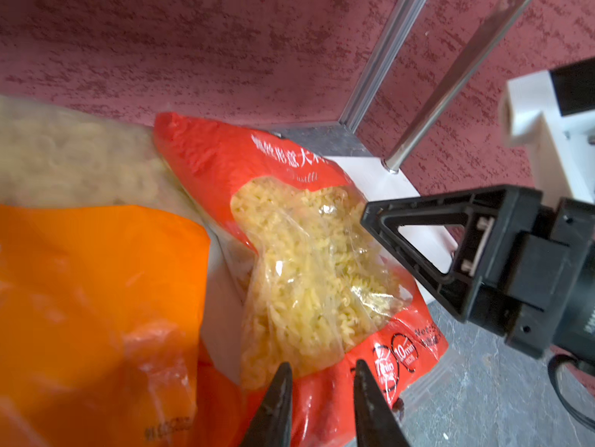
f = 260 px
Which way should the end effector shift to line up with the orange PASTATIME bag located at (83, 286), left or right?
left
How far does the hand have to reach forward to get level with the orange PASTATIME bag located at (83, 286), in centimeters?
1.9 centimeters
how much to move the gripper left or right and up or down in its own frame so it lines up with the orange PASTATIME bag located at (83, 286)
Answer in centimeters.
9.1 centimeters left, then 2.5 centimeters up
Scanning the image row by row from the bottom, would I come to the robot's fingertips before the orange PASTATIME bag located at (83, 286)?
yes
